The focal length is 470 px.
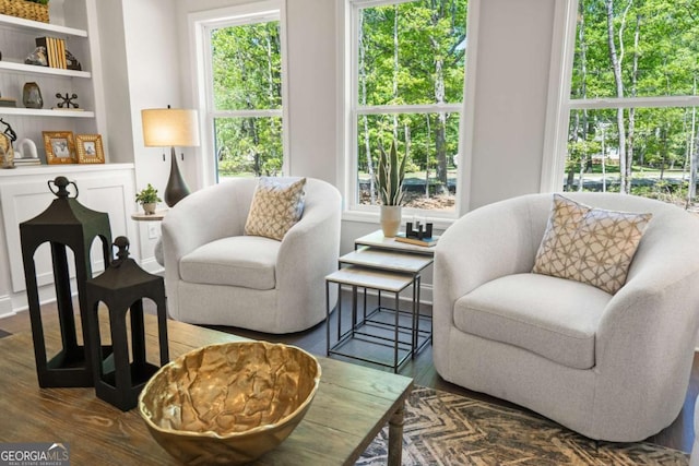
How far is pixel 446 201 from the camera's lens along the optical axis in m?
3.29

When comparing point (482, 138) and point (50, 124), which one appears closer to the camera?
point (482, 138)

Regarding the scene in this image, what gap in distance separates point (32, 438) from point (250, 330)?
1709 mm

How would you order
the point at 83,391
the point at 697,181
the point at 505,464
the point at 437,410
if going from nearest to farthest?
the point at 83,391 → the point at 505,464 → the point at 437,410 → the point at 697,181

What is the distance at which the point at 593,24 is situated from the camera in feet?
8.73

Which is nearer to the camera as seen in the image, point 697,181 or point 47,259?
point 697,181

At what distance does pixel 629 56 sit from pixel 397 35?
4.68 feet

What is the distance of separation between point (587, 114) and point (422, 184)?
3.64ft

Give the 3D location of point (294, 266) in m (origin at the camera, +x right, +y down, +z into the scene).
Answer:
(-0.30, 0.18, 2.58)

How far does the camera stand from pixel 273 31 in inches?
146

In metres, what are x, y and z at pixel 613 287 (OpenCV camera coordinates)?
(1.13, 0.23, 2.03)

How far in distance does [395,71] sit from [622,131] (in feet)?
4.83

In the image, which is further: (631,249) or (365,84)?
(365,84)

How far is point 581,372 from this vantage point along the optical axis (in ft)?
5.70

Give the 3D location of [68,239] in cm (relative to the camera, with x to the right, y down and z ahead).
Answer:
(-74, 2, 124)

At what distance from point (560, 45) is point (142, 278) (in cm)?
253

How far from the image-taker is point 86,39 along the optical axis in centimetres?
364

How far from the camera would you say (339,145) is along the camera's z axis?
3412 millimetres

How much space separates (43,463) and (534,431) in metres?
1.63

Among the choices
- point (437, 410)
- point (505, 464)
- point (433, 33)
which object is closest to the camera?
point (505, 464)

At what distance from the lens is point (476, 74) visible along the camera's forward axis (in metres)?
2.90

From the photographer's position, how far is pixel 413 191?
338cm

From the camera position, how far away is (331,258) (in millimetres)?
2867
